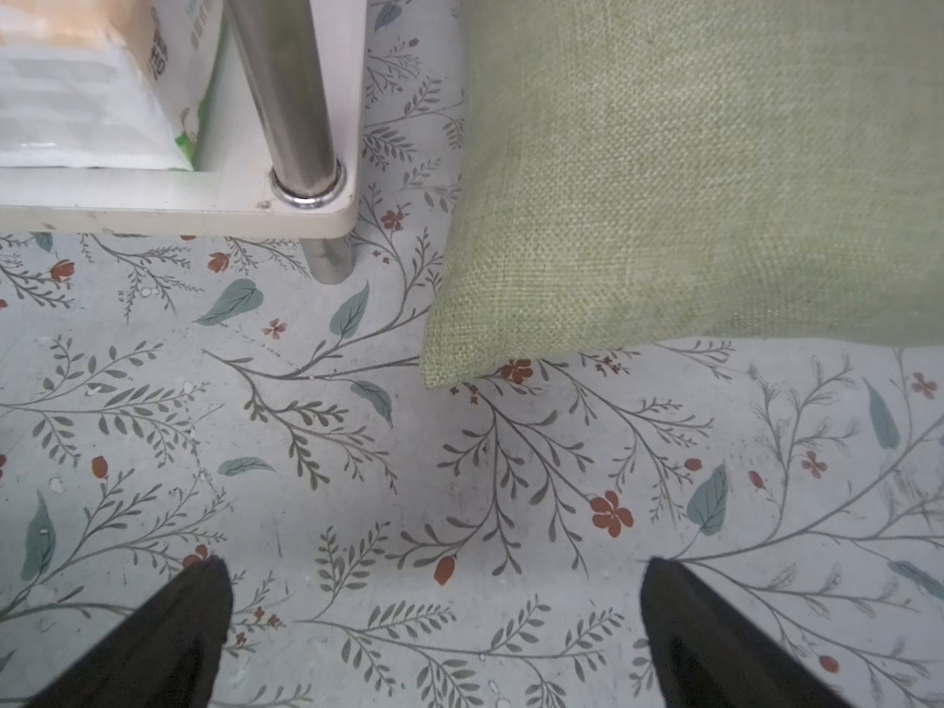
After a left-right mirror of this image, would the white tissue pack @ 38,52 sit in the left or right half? right
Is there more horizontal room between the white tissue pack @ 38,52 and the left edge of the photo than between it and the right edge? no
